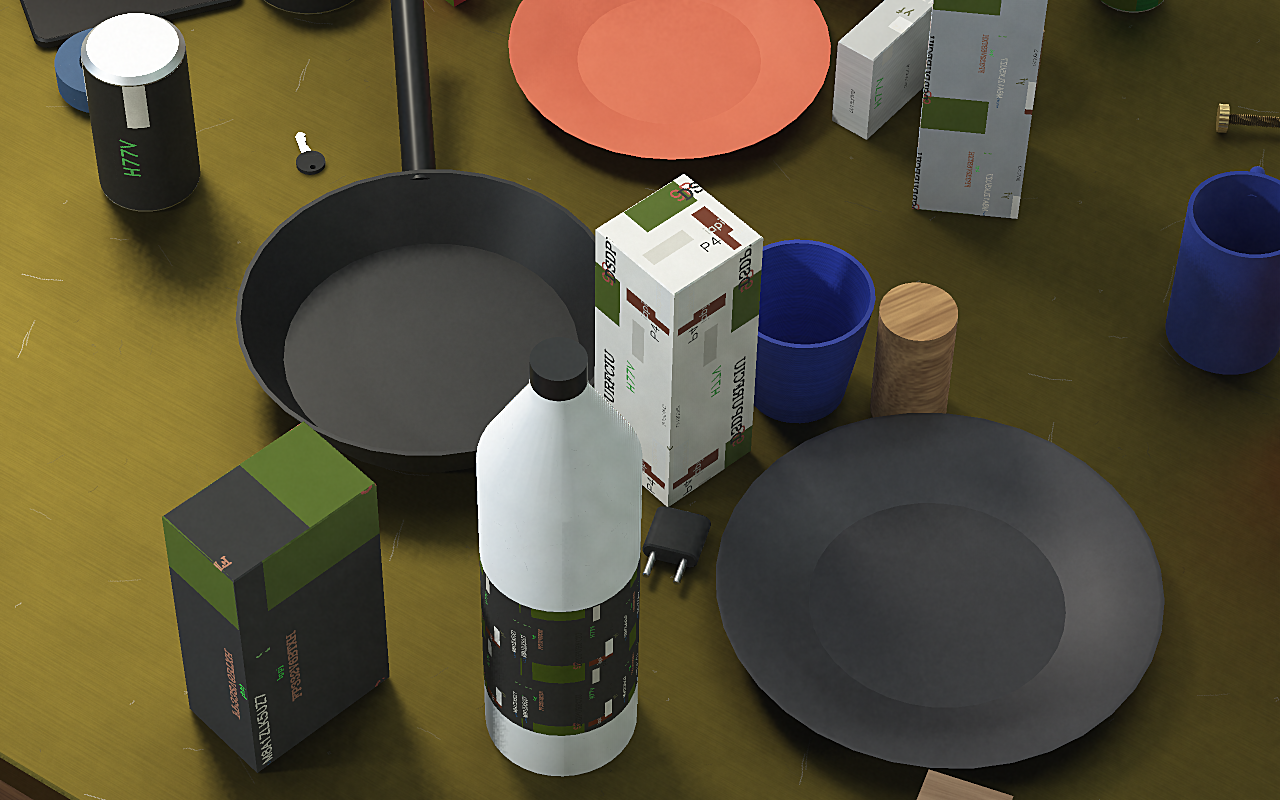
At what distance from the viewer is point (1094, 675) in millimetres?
2018

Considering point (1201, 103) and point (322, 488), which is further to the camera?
point (1201, 103)

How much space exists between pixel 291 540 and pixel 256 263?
35.8 centimetres

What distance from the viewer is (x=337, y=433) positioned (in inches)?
84.34

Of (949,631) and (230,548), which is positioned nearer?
(230,548)

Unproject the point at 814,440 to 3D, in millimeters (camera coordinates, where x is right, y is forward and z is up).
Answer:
(106, 2119, -25)

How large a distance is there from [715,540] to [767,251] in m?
0.184

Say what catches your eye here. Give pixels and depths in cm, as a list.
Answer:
- key [308, 157]: 229.8 cm
- pan [414, 295]: 221.8 cm

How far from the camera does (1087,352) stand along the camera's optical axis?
219.9cm

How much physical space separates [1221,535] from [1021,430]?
136mm

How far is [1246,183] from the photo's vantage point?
215.9 centimetres

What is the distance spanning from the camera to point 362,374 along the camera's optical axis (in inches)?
85.59

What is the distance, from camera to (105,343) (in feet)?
7.196

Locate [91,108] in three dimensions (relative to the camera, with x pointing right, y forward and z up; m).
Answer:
(-0.350, 2.214, 0.186)

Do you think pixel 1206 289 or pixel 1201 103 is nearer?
pixel 1206 289

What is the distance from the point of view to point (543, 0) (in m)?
2.383

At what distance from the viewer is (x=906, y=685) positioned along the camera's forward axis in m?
2.023

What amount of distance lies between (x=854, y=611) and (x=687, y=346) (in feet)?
0.627
